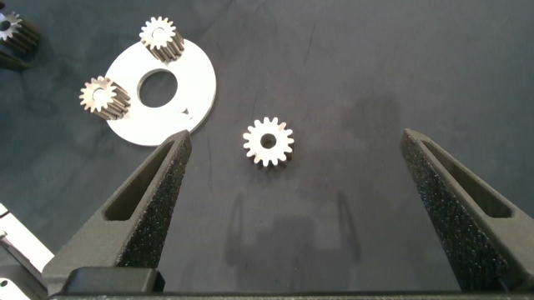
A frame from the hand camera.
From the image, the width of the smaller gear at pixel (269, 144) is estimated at 0.048 meters.
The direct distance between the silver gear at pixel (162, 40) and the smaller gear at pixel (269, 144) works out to 0.167 meters.
